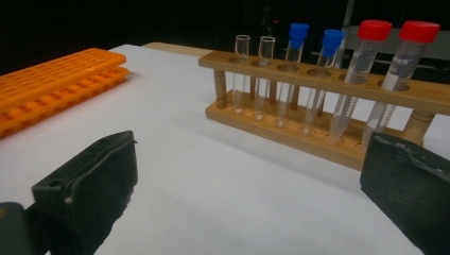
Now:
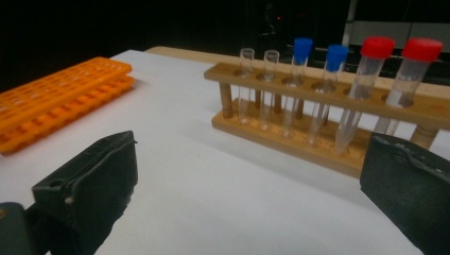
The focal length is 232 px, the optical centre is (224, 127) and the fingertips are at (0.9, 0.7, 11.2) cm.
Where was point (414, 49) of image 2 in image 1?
[411, 30]
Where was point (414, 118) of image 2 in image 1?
[410, 102]
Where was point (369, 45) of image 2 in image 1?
[366, 26]
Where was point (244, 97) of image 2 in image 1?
[239, 88]
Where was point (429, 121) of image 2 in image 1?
[425, 105]
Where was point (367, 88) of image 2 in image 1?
[363, 73]
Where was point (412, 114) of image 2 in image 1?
[408, 97]
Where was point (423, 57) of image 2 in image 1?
[421, 39]
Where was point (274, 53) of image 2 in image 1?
[269, 39]
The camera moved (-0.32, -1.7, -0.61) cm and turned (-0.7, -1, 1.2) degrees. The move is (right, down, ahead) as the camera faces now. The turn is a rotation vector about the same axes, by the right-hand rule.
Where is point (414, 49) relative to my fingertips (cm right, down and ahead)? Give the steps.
In image 1: (411, 30)
Lens distortion: small
Corrected for the turn = (411, 30) rotated by (0.7, 1, -1.2) degrees = (417, 21)
Parallax in y = 21 − 49 = -28 px
Pixels from centre = 21 − 127 = -106 px
Depth = (focal length × move down − pixels from centre × move ahead) ÷ parallax = (232 × (-1.7) − (-106) × (-0.61)) ÷ (-28) = (-394.4 − 64.66) ÷ (-28) = -459.06 ÷ (-28) = 16.4 cm
Right of the camera ≈ 13.6 cm
Down from the camera ≈ -5.6 cm
From the fingertips = (right, down, depth) − fingertips = (13.6, -5.6, 16.4) − (0.9, 0.7, 11.2) = (12.7, -6.3, 5.2) cm
Is that point where the fingertips would close? no
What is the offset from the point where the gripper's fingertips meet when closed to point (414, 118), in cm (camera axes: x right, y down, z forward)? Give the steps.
In image 1: (410, 102)
Lens distortion: small
Corrected for the turn = (410, 102) rotated by (0.7, 1, -1.2) degrees = (416, 95)
Parallax in y = 95 − 118 = -23 px
Pixels from centre = 95 − 127 = -32 px
Depth = (focal length × move down − pixels from centre × move ahead) ÷ parallax = (232 × (-1.7) − (-32) × (-0.61)) ÷ (-23) = (-394.4 − 19.52) ÷ (-23) = -413.92 ÷ (-23) = 18.0 cm
Right of the camera ≈ 14.9 cm
Down from the camera ≈ -0.7 cm
From the fingertips = (right, down, depth) − fingertips = (14.9, -0.7, 18.0) − (0.9, 0.7, 11.2) = (14.0, -1.4, 6.8) cm
Is that point where the fingertips would close? no
